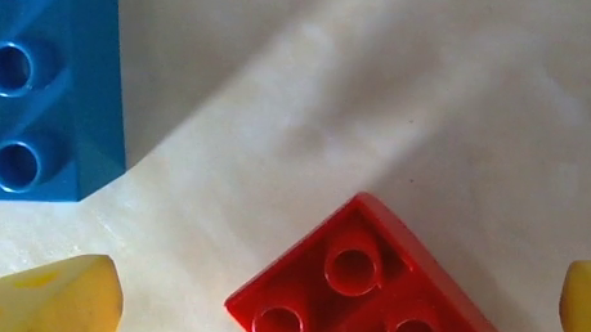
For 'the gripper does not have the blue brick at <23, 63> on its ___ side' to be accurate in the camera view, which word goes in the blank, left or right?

right

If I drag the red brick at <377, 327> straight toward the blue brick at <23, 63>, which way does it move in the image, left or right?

left

